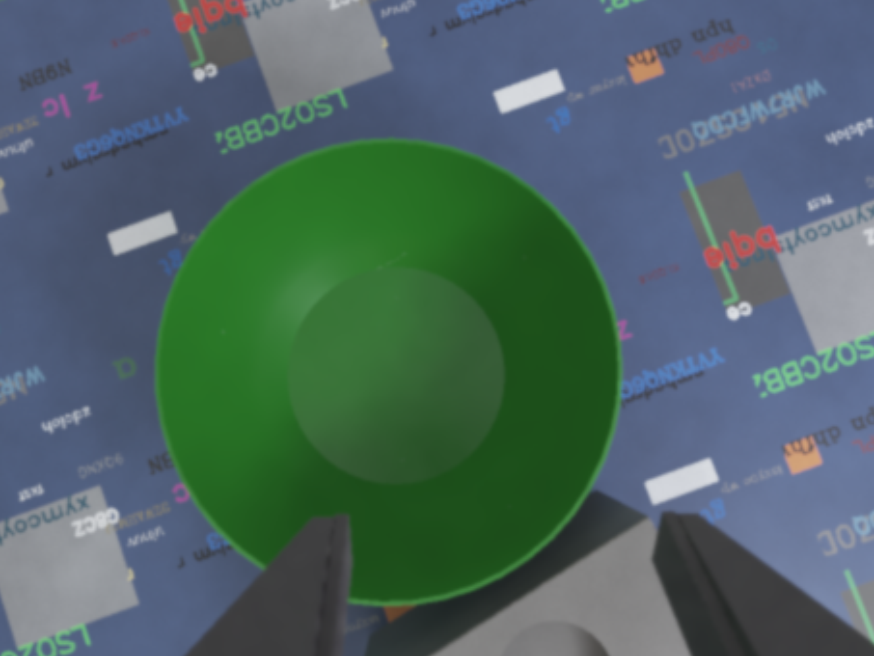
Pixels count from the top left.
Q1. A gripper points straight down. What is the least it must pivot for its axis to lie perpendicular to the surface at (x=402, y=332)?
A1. Around 0°.

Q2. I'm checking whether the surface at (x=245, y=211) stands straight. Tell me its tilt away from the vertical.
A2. Around 6°.

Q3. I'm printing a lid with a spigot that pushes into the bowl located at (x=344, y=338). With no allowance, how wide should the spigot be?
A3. Around 150 mm.

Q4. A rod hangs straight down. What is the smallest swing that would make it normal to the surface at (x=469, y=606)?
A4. Around 90°.

